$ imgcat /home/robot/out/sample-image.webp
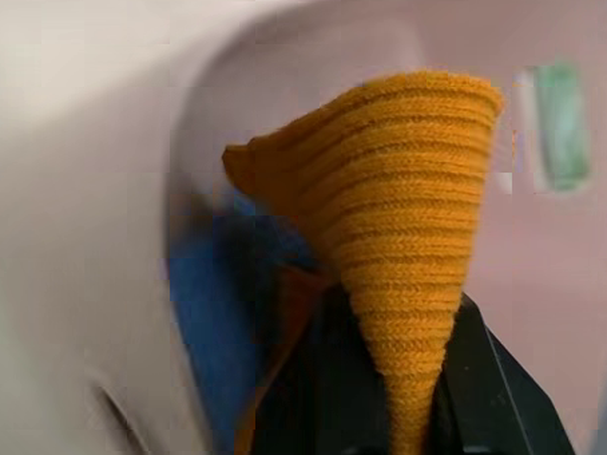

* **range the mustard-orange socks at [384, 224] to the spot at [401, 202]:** 3 mm
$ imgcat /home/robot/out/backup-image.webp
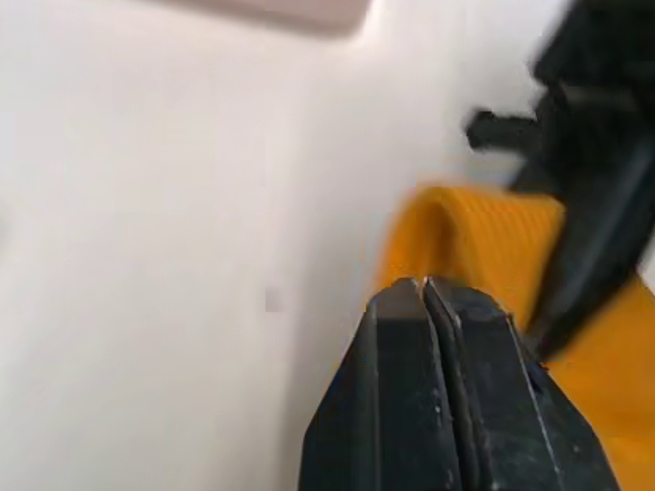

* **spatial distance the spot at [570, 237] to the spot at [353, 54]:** 244 mm
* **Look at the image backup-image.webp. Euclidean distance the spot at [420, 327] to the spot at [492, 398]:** 14 mm
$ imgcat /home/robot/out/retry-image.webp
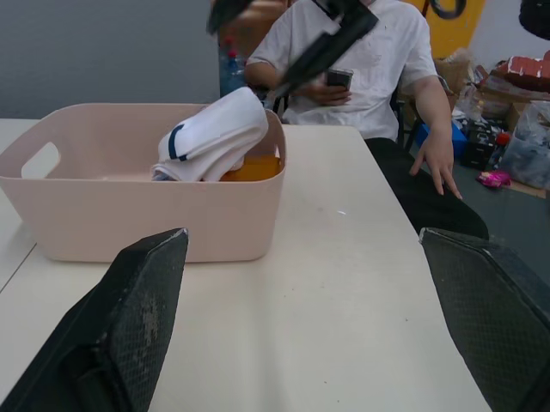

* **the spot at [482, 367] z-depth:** 72 mm
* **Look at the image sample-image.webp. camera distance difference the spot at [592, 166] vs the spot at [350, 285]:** 187 mm
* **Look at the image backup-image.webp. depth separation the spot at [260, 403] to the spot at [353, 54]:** 165 mm
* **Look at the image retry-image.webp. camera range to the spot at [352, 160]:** 499 mm
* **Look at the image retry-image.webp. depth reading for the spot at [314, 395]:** 228 mm
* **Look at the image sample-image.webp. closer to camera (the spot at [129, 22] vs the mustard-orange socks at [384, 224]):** the mustard-orange socks at [384, 224]
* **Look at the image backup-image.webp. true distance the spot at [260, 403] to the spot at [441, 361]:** 125 mm
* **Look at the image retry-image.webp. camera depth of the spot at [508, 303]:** 65 mm
